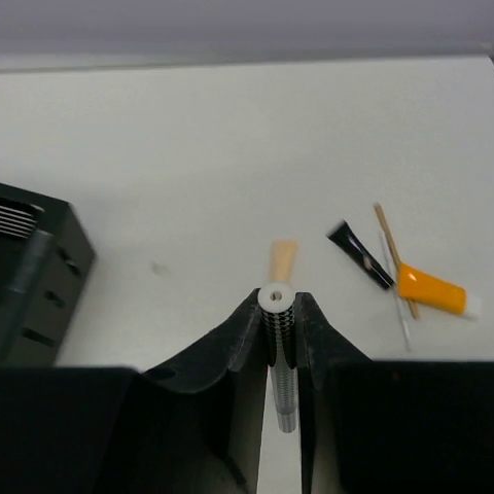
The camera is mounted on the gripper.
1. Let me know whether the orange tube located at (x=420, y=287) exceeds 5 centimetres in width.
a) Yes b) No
b
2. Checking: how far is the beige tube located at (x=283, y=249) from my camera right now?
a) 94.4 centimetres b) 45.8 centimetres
b
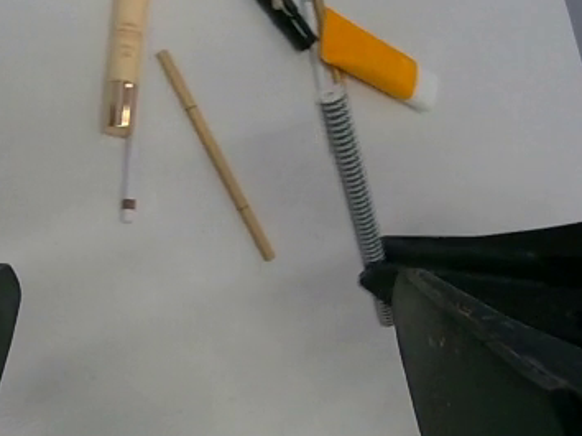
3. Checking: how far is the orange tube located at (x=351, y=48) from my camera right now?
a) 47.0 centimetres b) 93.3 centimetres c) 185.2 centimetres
a
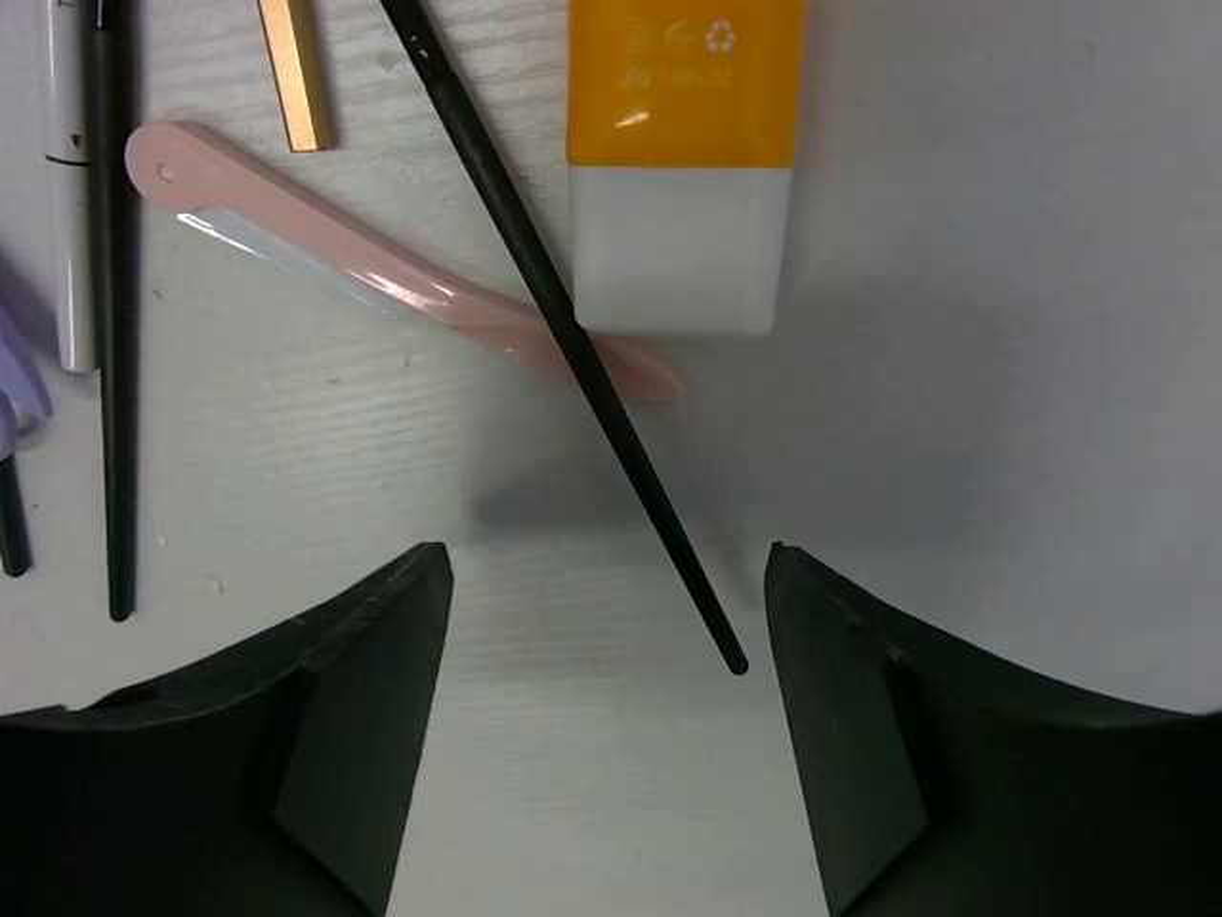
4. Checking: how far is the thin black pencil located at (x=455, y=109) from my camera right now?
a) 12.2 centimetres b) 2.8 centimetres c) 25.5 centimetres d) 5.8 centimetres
a
